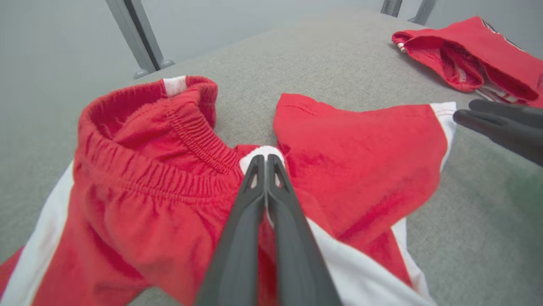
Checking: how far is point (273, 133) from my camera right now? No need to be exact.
Approximately 190mm.

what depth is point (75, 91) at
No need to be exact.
Approximately 451mm.

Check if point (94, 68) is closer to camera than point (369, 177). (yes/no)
No.

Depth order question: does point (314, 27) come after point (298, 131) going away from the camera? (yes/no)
Yes.

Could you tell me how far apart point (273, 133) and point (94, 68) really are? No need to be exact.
Approximately 507mm.

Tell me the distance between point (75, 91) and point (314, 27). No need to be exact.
Approximately 537mm.

